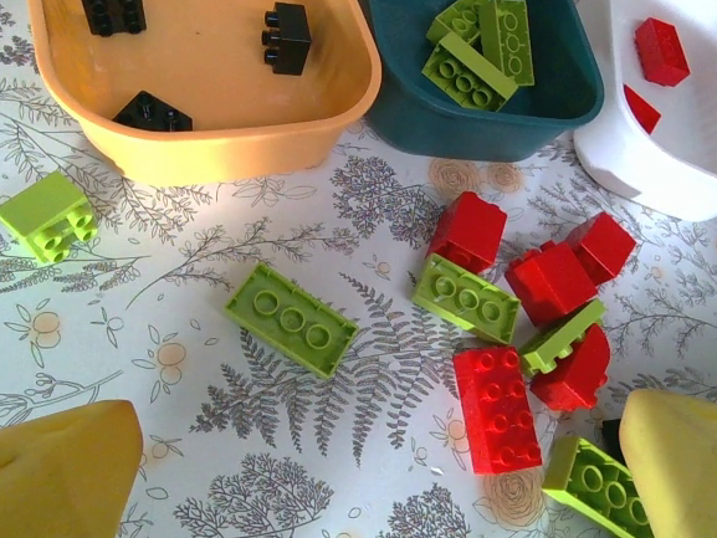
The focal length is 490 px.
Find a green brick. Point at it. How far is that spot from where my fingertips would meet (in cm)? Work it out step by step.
Where the fingertips would meet: pixel (380, 420), depth: about 9.4 cm
Green brick: pixel (269, 305), depth: about 25.0 cm
Forward = object depth - fingertip depth = 25.0 - 9.4 = 15.6 cm
Right of the fingertips: about -5.4 cm
Down from the fingertips: about -0.2 cm
Distance = sqrt(forward^2 + right^2 + down^2) = sqrt(15.6^2 + (-5.4)^2 + (-0.2)^2) = 16.5 cm
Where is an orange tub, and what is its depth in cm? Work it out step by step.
Location: (260, 129)
Edge pixels: (39, 64), (379, 64)
Span in pixels = 379 - 39 = 340 px
Physical span: about 15.9 cm
Depth = focal length * physical span / span in pixels = 490 * 15.9 / 340 = 22.9 cm
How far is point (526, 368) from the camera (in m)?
0.278
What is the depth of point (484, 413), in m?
0.254
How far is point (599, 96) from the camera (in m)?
0.318
